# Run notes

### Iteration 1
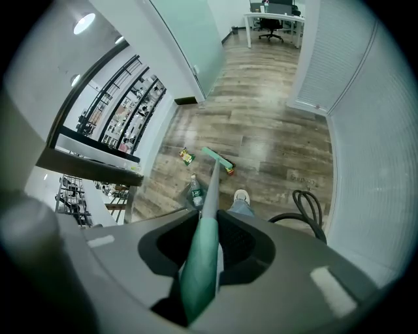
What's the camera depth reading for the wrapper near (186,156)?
88.6 centimeters

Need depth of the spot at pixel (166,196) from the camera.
87.8 centimeters

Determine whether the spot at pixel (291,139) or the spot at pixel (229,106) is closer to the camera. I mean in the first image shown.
the spot at pixel (291,139)


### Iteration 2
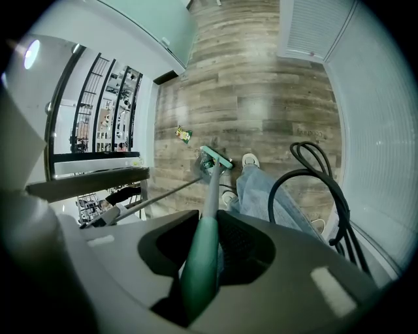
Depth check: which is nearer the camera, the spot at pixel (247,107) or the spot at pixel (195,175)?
the spot at pixel (247,107)

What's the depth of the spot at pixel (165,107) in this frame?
91.6 centimeters

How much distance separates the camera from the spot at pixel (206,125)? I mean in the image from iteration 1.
94.8 centimeters

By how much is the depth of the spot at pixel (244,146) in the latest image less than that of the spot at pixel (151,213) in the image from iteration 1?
21.6 centimeters

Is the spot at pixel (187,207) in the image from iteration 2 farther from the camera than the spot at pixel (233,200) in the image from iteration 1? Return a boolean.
true

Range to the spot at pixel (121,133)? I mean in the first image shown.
75.3 centimeters

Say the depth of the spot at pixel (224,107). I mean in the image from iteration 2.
69.4 centimeters

